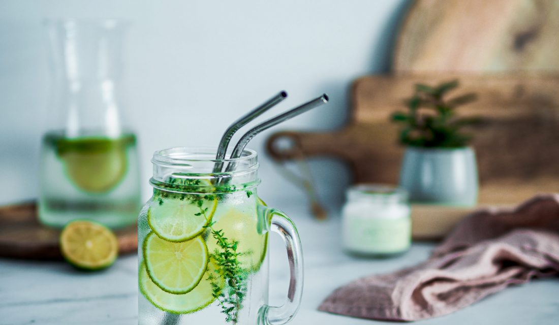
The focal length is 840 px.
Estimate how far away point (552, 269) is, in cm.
77.2
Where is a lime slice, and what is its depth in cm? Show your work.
Position in the image: (186, 298)
Edges: (143, 293), (222, 289)
Apparent size = sqrt((222 - 143)^2 + (293 - 289)^2) = 79 px
Actual size: about 5.7 cm
Depth = focal length * actual size / apparent size = 840 * 5.7 / 79 = 60.6 cm
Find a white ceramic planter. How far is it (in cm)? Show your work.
Position in the image: (440, 175)
Edges: (401, 169), (477, 182)
Apparent size = sqrt((477 - 401)^2 + (182 - 169)^2) = 77 px
Actual size: about 8.2 cm
Depth = focal length * actual size / apparent size = 840 * 8.2 / 77 = 89.5 cm
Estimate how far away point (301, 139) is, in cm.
99.7
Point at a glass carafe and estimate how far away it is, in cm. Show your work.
Position in the image: (87, 130)
Edges: (84, 21), (90, 219)
Apparent size = sqrt((90 - 84)^2 + (219 - 21)^2) = 198 px
Actual size: about 20.4 cm
Depth = focal length * actual size / apparent size = 840 * 20.4 / 198 = 86.5 cm
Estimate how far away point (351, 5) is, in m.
1.00
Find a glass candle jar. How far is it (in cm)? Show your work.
Position in the image: (376, 220)
Edges: (368, 184), (384, 254)
Apparent size = sqrt((384 - 368)^2 + (254 - 184)^2) = 72 px
Actual size: about 7.1 cm
Depth = focal length * actual size / apparent size = 840 * 7.1 / 72 = 82.8 cm
